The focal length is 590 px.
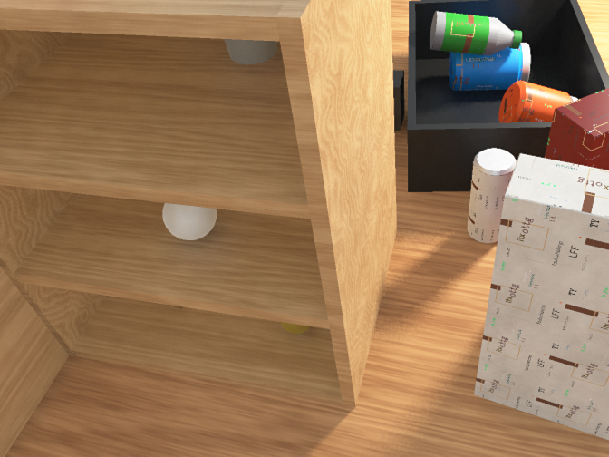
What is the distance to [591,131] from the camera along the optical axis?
1.748 ft

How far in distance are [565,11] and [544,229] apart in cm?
78.8

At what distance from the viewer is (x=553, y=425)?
2.061ft

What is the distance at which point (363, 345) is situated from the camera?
0.684m

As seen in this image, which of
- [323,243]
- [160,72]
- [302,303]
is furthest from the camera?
[160,72]

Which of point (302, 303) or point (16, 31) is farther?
point (16, 31)

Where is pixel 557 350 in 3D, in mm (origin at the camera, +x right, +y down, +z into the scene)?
(239, 115, 543)

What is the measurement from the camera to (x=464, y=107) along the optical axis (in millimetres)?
1043

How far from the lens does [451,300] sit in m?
0.761

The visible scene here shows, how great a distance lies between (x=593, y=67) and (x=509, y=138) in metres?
0.221

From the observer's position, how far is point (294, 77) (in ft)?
1.224

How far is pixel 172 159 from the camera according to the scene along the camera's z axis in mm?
517

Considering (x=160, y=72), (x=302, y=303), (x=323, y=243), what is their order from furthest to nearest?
(x=160, y=72) → (x=302, y=303) → (x=323, y=243)

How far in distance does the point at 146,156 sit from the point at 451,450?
1.423ft

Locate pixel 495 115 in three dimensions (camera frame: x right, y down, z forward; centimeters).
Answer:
(33.4, -19.8, 101.6)

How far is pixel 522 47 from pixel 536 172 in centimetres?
64.7

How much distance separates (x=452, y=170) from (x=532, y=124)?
13.0 cm

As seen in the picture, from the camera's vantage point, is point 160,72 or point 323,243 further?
point 160,72

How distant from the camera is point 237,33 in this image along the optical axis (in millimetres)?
362

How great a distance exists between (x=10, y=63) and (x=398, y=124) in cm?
60.4

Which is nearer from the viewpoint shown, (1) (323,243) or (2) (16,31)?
(1) (323,243)

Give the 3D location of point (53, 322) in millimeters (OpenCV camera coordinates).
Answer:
(-301, 113, 733)

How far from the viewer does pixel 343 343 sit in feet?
1.916
